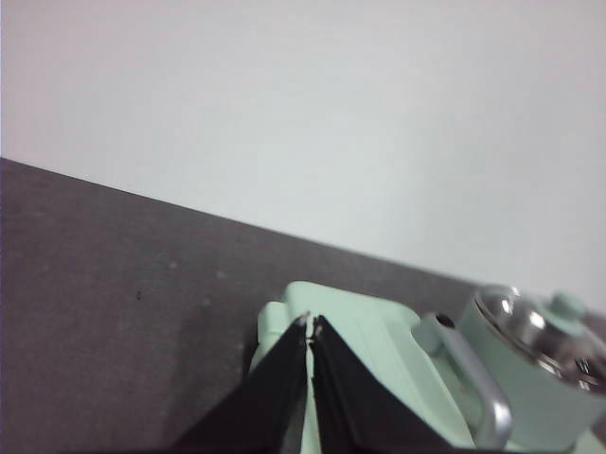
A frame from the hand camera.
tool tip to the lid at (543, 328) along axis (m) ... 0.266
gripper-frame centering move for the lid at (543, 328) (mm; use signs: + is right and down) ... [234, 177]
